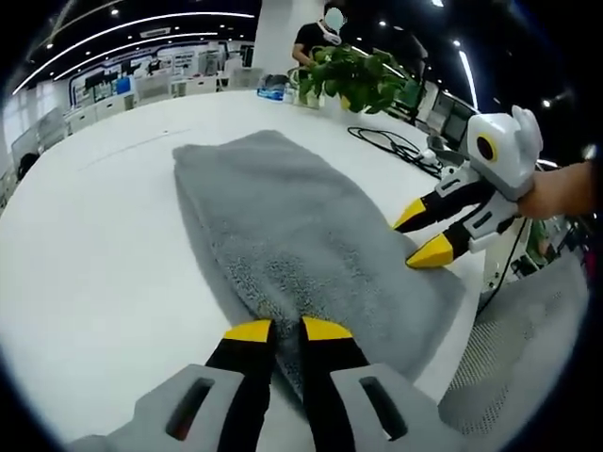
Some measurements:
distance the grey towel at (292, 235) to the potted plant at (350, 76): 569 mm
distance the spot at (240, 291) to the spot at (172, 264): 68 mm
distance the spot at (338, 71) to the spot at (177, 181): 552 mm
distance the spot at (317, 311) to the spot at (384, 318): 52 mm
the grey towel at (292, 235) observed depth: 160 mm
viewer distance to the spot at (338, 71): 450 mm
